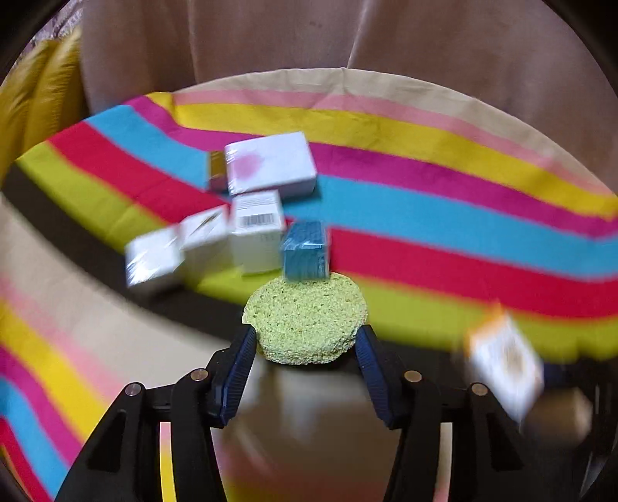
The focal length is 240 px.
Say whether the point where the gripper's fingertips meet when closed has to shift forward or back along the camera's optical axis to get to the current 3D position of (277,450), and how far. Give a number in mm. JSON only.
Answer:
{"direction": "back", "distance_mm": 31}

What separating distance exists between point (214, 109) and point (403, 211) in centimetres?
27.6

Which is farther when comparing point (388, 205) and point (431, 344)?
point (388, 205)

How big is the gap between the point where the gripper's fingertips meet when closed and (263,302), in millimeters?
34

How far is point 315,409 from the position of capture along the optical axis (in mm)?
116

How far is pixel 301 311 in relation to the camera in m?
0.141

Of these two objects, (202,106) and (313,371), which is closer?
(313,371)

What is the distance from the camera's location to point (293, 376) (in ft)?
0.428

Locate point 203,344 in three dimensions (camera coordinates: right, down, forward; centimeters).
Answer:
(-6.8, 5.3, 14.3)

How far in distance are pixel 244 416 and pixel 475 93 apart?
378 mm

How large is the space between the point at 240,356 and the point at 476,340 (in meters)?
0.154

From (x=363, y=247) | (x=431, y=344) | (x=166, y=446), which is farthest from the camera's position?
(x=363, y=247)

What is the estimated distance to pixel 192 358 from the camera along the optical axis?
0.135m

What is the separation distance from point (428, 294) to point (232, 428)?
166 millimetres

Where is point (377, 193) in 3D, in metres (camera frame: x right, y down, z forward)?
(0.074, -0.074, 0.235)

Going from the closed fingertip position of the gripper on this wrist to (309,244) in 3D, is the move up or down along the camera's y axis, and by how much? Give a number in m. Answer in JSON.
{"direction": "up", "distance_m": 0.046}

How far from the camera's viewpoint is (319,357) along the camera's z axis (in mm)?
125

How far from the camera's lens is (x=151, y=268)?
0.493ft

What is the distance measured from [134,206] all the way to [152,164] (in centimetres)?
6.3

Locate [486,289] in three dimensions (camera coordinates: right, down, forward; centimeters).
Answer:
(15.9, 2.2, 16.8)

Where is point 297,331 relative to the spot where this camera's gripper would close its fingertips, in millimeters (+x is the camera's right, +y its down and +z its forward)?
(-5, 3, 2)

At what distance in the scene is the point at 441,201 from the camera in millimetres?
224

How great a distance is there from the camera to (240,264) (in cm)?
17.8

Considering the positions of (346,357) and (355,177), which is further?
(355,177)

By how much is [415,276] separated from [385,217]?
69mm

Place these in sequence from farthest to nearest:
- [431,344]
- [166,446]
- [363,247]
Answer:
[363,247]
[431,344]
[166,446]

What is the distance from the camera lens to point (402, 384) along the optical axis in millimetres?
72
